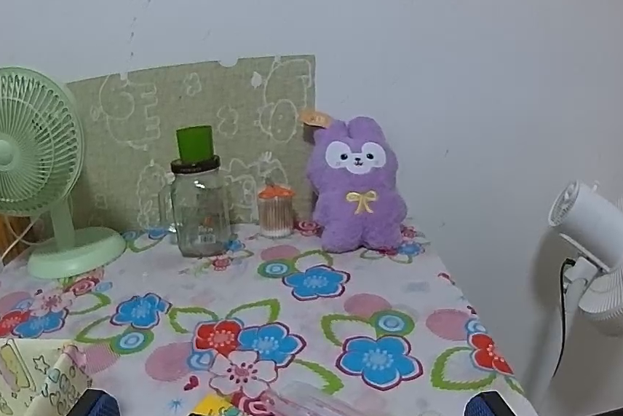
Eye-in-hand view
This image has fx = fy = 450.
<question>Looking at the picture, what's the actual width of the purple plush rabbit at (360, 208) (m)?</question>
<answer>0.119m</answer>
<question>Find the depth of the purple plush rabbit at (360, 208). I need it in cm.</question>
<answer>62.3cm</answer>
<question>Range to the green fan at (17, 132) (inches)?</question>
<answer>19.0in</answer>
